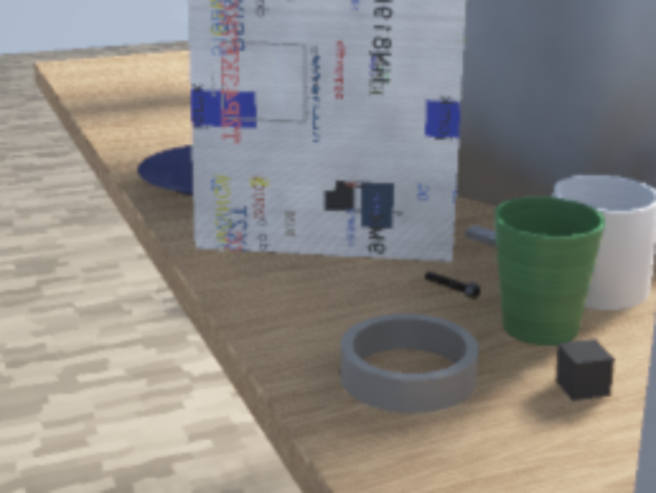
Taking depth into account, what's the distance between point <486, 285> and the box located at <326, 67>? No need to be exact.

21 centimeters

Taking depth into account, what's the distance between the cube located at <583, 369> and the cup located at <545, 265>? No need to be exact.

8 centimeters

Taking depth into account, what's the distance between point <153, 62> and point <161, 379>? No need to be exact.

115 centimeters

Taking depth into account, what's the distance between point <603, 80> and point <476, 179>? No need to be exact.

17 centimeters

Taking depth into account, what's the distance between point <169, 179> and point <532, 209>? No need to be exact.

41 centimeters

